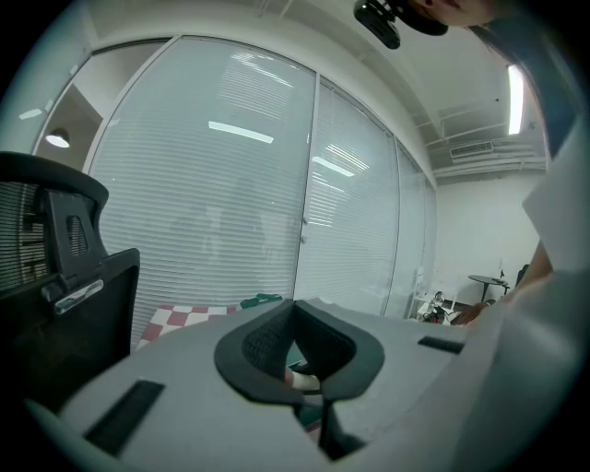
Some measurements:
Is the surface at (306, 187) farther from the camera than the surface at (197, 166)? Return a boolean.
True
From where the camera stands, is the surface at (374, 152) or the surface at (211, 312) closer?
surface at (211, 312)
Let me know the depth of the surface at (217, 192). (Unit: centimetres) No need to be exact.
52
